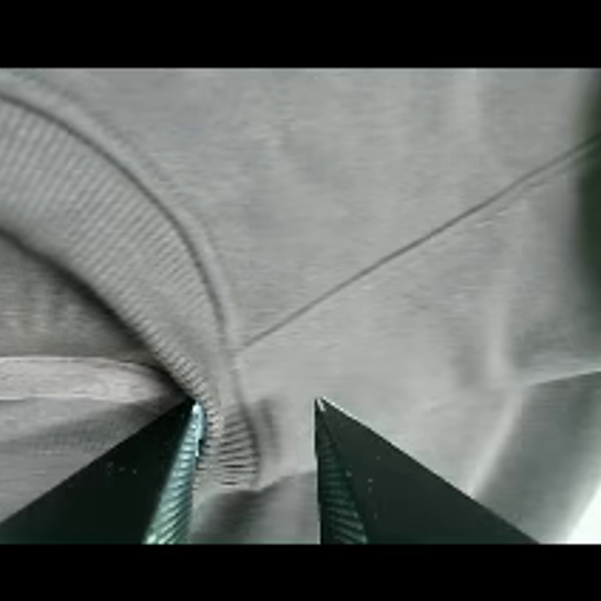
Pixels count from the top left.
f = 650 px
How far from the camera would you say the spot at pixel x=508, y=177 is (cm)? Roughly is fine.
20 centimetres
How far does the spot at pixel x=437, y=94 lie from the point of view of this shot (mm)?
175 millimetres
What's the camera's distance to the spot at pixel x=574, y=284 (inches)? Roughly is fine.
9 inches
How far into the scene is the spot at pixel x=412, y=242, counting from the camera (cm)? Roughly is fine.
19 centimetres
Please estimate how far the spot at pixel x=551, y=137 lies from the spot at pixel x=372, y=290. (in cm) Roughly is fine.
7 centimetres
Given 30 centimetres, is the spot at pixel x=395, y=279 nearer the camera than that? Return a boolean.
True
